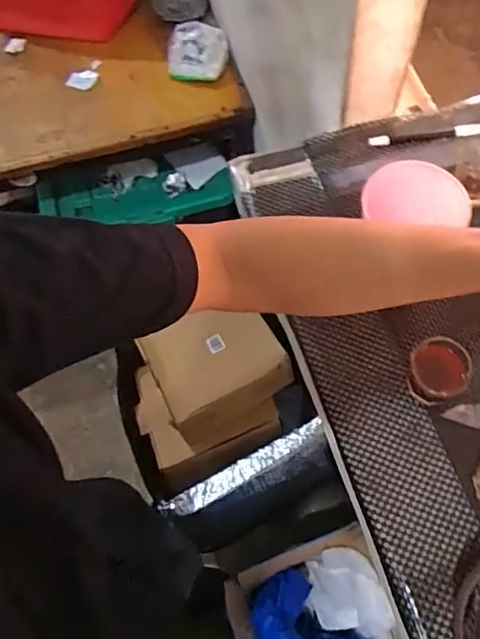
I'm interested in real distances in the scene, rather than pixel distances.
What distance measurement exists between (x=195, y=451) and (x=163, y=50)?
794 mm

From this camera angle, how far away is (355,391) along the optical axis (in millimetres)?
483

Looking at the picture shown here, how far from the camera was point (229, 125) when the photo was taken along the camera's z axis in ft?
3.275

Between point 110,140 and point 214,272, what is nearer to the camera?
point 214,272

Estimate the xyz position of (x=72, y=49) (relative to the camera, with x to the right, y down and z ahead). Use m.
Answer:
(-0.332, -0.546, 1.067)

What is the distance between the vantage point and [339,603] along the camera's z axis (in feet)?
3.699

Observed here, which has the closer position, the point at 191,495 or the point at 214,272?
the point at 214,272

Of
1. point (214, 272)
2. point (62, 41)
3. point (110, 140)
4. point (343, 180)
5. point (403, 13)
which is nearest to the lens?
point (214, 272)

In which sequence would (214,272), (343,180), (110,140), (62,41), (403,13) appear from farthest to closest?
(62,41)
(110,140)
(343,180)
(403,13)
(214,272)

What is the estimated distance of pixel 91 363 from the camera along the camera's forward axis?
60.41 inches

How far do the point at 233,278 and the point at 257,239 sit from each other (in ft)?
0.099

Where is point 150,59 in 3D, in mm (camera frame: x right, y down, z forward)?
(-170, -512, 1019)

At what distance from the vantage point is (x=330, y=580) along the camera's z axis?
117.0cm

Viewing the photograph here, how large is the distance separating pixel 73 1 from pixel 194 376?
30.62 inches

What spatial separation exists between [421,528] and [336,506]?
38.33 inches

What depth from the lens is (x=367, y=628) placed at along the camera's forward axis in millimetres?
1099

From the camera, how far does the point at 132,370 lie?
1177 mm

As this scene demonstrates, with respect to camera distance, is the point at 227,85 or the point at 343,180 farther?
the point at 227,85

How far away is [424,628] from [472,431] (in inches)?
6.34

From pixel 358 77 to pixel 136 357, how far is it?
0.805 meters

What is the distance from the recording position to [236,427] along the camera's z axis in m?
1.080

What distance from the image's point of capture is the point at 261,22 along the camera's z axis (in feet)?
2.930

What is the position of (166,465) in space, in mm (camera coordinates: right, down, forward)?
(-138, 285, 1079)
